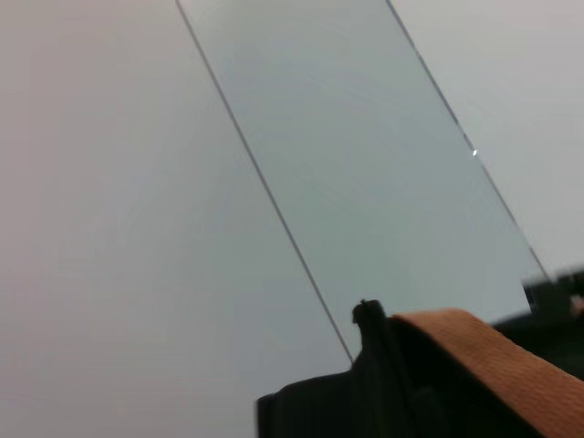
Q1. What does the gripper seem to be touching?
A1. An orange-brown, flat-looking piece

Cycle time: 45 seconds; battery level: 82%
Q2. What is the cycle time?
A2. The cycle time is 45 seconds.

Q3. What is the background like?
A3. It is a smooth, pale surface divided into large panels.

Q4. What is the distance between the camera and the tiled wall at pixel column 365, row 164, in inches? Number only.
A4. 25.1

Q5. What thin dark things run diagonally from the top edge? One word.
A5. Lines

